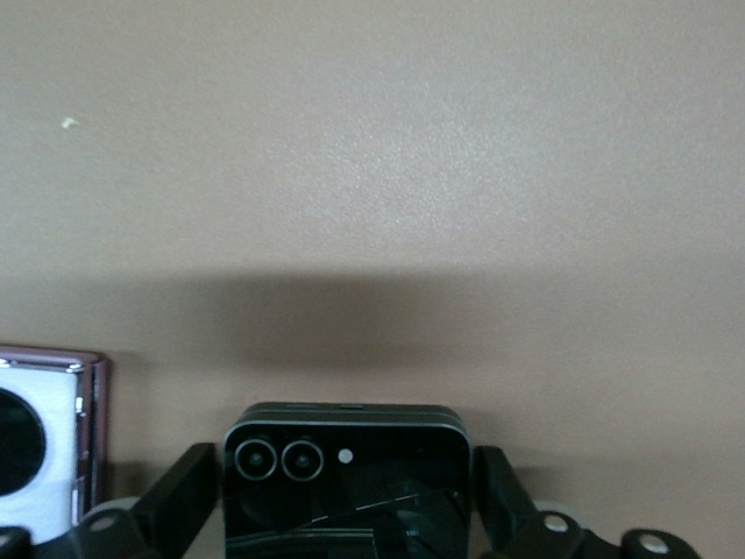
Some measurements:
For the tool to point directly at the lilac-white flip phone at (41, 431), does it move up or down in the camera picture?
Up
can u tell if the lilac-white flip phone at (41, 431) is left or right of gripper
Left
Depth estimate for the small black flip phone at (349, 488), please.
About 13 centimetres
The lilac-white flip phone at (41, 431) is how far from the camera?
About 12 centimetres
